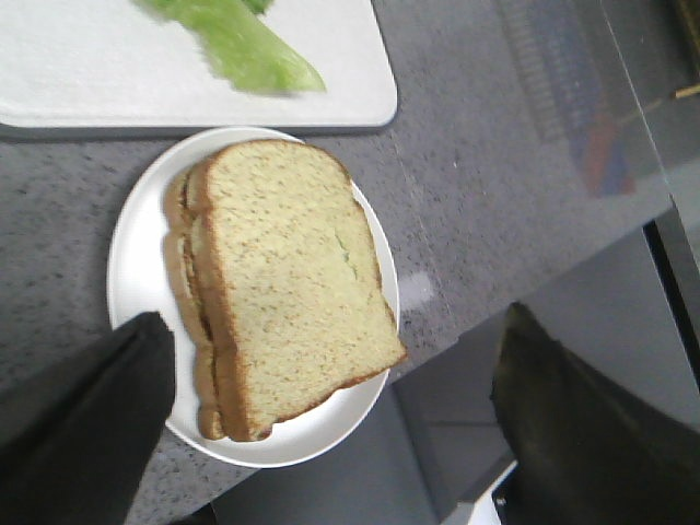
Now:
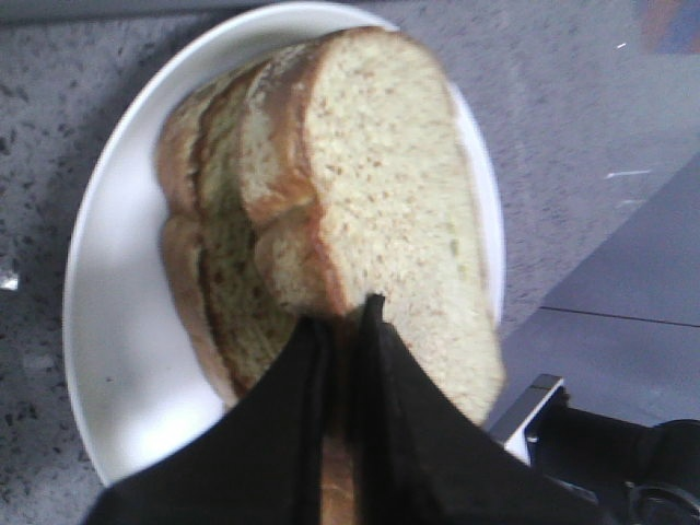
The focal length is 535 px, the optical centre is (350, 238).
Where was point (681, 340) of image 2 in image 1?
hidden
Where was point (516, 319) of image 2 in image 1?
[435, 346]
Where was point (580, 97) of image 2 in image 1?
[470, 199]
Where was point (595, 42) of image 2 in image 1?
[477, 164]
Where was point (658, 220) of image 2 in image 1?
[622, 328]
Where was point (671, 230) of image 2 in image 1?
[634, 336]
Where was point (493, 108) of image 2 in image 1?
[397, 201]
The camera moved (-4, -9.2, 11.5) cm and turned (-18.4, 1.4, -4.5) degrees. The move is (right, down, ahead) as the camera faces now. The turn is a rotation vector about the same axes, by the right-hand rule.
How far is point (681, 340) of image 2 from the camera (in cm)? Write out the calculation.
In image 1: hidden, so can't triangulate
Depth by eye ≈ 96.4 cm
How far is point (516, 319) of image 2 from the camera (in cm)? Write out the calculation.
In image 1: (435, 346)
Lens distortion: small
With the camera's turn undone = (435, 346) rotated by (18.4, -1.4, 4.5) degrees = (419, 178)
Shift in y = 178 − 319 = -141 px
Pixels from centre = 178 − 238 = -60 px
Depth = (focal length × move down − pixels from centre × move ahead) / shift = (535 × (-9.2) − (-60) × 11.5) / (-141) = (-4922 − (-690)) / (-141) = -4232 / (-141) = 30.0 cm
